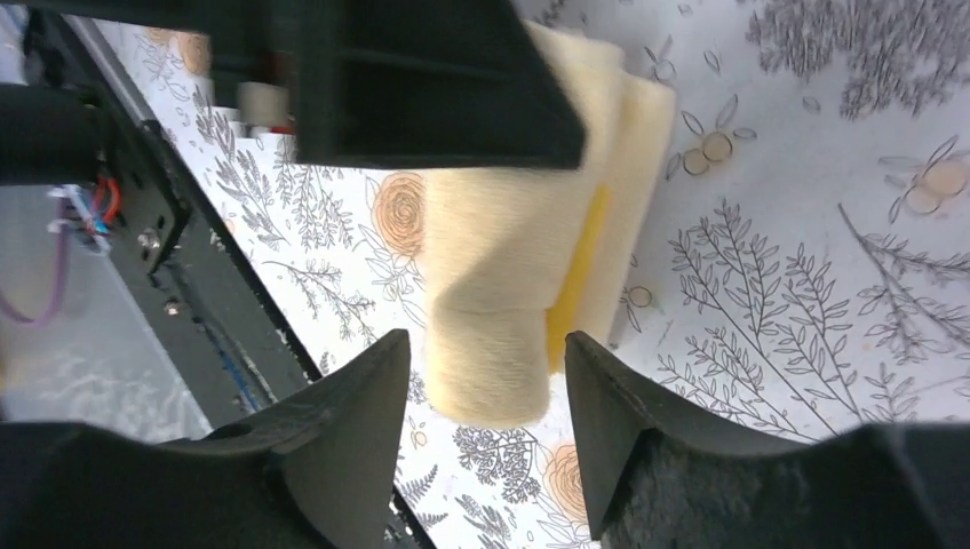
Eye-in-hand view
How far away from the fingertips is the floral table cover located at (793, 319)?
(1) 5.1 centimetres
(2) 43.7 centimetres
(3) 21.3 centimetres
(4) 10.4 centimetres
4
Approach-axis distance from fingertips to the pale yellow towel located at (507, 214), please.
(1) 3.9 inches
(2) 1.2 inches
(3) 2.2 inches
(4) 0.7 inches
2
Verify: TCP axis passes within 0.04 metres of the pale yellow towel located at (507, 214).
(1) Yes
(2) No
1
